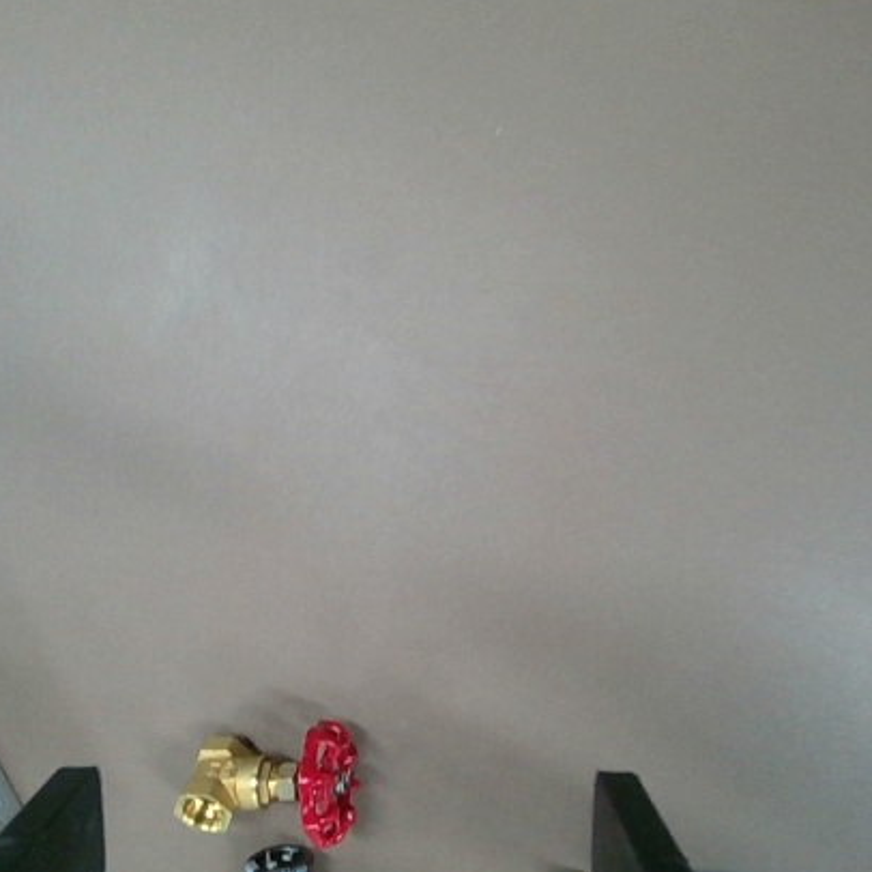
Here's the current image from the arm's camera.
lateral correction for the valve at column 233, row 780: Left: 2.4 in.
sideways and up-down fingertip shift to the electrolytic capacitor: Left: 1.7 in, down: 4.5 in.
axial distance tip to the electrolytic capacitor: 7.4 in.
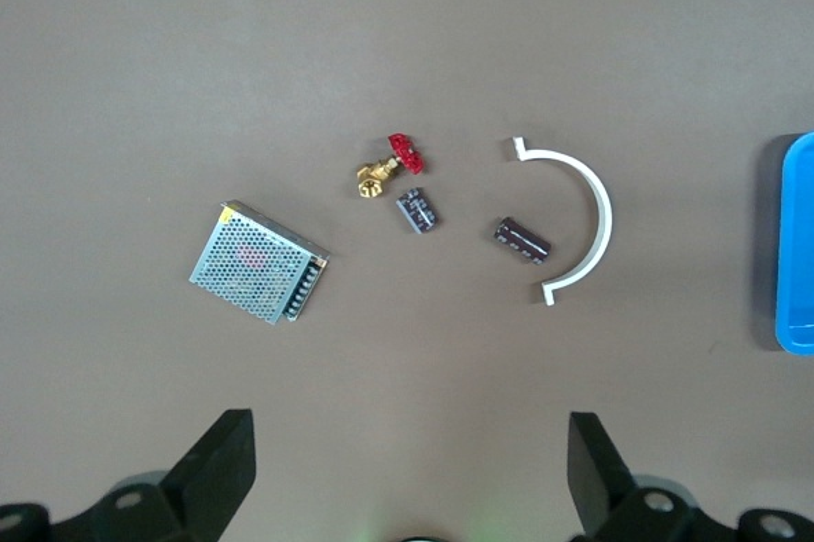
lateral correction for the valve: Left: 2.6 in.
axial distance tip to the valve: 17.0 in.
